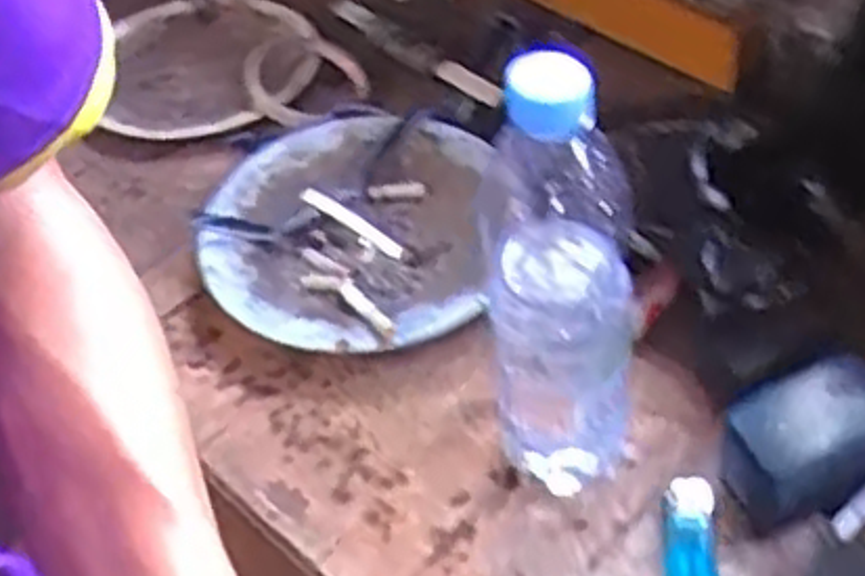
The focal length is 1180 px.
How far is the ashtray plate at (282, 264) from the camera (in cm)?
71.2
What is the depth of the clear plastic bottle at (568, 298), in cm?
53.5
